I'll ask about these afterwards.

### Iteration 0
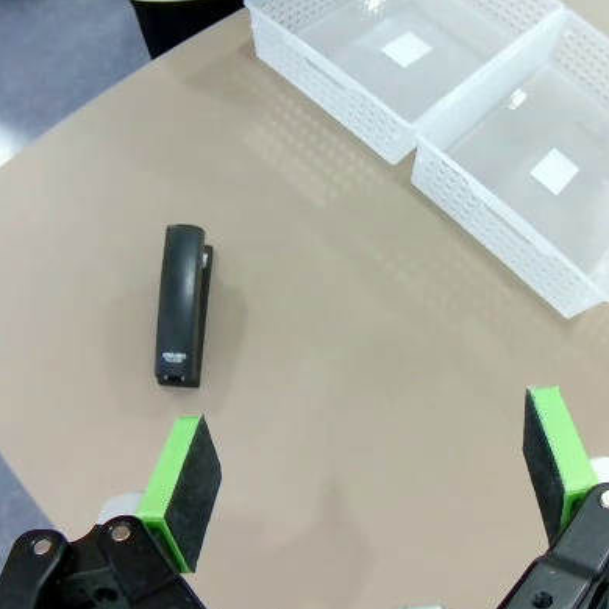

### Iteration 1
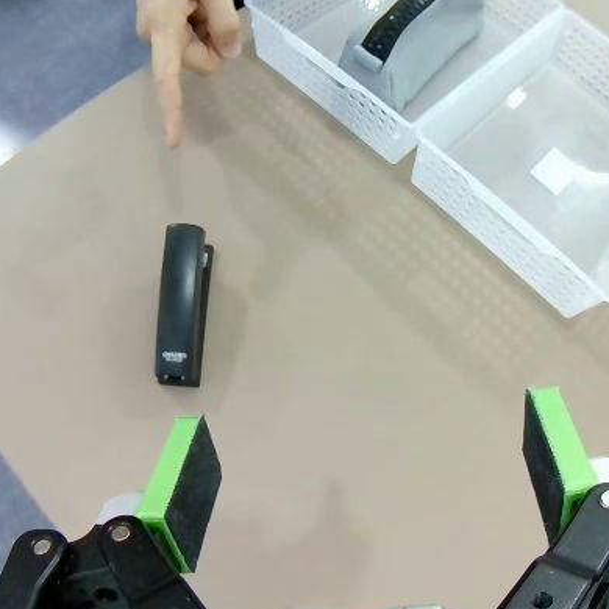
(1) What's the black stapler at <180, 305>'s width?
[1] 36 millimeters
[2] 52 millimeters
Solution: 1
